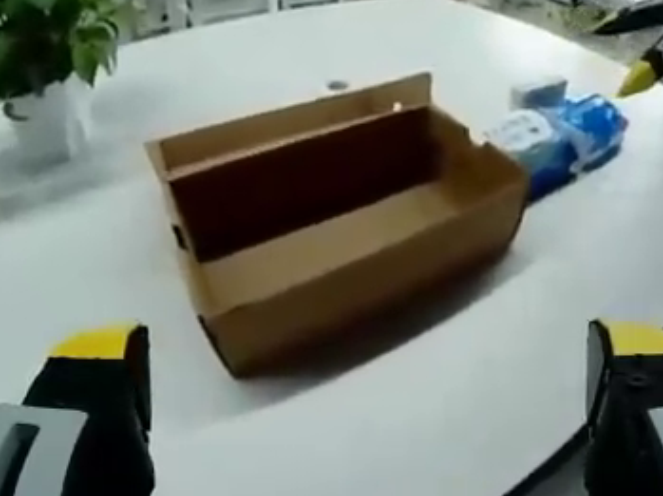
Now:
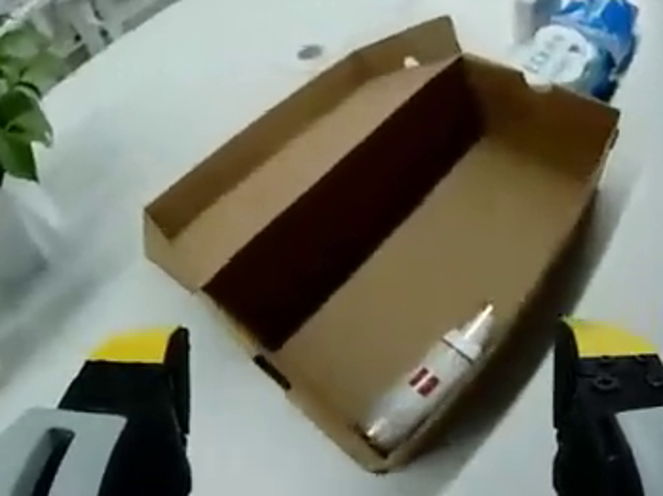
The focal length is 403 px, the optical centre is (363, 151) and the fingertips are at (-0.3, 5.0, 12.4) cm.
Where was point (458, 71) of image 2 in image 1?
[421, 117]
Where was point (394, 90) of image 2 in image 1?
[368, 117]
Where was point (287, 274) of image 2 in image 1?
[231, 209]
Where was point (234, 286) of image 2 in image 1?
[189, 199]
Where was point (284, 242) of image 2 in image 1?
[236, 183]
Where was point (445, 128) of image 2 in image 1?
[399, 158]
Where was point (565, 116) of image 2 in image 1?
[491, 173]
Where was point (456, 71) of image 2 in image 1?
[419, 116]
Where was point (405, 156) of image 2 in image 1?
[355, 164]
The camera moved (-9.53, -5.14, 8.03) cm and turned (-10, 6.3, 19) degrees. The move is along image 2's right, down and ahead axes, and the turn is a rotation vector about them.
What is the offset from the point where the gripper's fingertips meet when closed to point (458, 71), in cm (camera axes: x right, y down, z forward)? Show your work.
Same point in image 1: (421, 117)
Lens distortion: small
Corrected for the turn = (421, 117) rotated by (10, -6.3, -19) degrees = (352, 36)
Shift in x = 352 - 458 = -106 px
Pixels from centre = 352 - 363 = -11 px
Depth = (focal length · move right - pixels from centre · move ahead) / shift = (403 · (-9.53) - (-11) · 8.03) / (-106) = (-3840.59 - (-88.33)) / (-106) = -3752.26 / (-106) = 35.4 cm
Right of the camera ≈ 8.7 cm
Down from the camera ≈ -7.3 cm
Offset = (right, down, depth) - fingertips = (8.7, -7.3, 35.4) - (-0.3, 5.0, 12.4) = (9.0, -12.3, 23.0) cm
Is that point where the fingertips would close? no
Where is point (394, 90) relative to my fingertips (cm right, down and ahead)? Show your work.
Same point in image 1: (368, 117)
Lens distortion: small
Corrected for the turn = (368, 117) rotated by (10, -6.3, -19) degrees = (300, 53)
Shift in x = 300 - 394 = -94 px
Pixels from centre = 300 - 363 = -63 px
Depth = (focal length · move right - pixels from centre · move ahead) / shift = (403 · (-9.53) - (-63) · 8.03) / (-94) = (-3840.59 - (-505.89)) / (-94) = -3334.7 / (-94) = 35.5 cm
Right of the camera = (x - centre x) · depth / focal length = (394 - 363) · 35.5 / 403 = 2.7 cm
Down from the camera = (y - centre y) · depth / focal length = (90 - 151) · 35.5 / 403 = -5.4 cm
Offset = (right, down, depth) - fingertips = (2.7, -5.4, 35.5) - (-0.3, 5.0, 12.4) = (3.0, -10.4, 23.1) cm
Is that point where the fingertips would close? no
